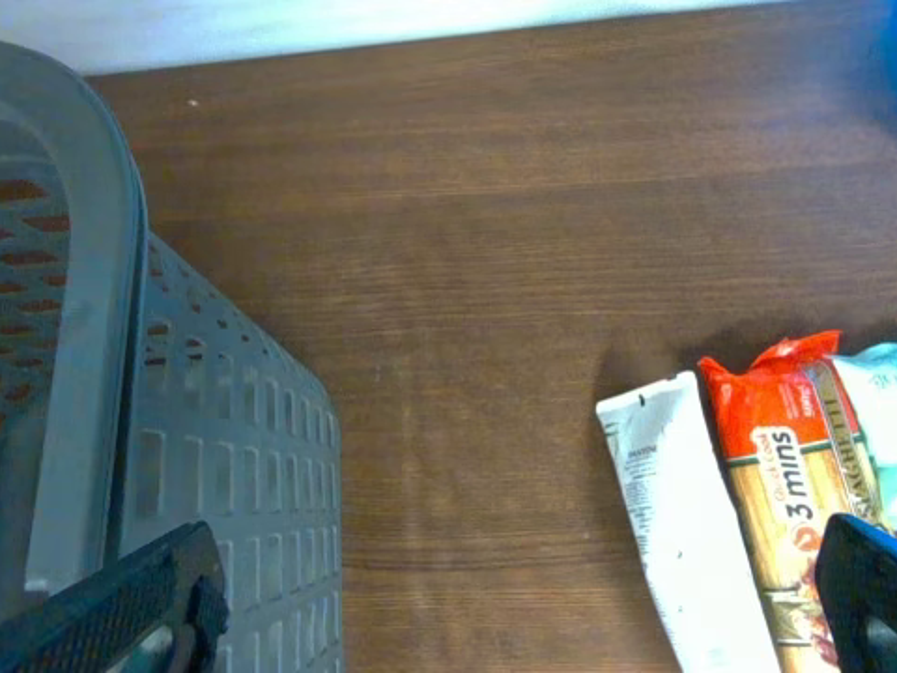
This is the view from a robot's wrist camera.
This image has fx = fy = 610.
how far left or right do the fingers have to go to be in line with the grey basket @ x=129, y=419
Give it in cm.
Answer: 9.6 left
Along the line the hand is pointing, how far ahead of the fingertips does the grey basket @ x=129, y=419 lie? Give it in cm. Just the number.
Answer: 5.3
